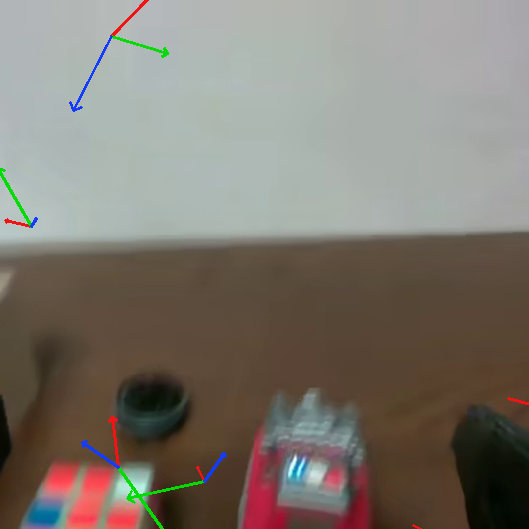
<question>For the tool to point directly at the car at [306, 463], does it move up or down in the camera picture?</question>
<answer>down</answer>
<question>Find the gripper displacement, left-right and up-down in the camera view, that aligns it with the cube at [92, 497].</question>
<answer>3 inches left, 5 inches down</answer>
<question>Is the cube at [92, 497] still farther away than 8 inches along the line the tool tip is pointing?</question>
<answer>no</answer>
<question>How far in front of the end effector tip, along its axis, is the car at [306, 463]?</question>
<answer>around 3 inches</answer>
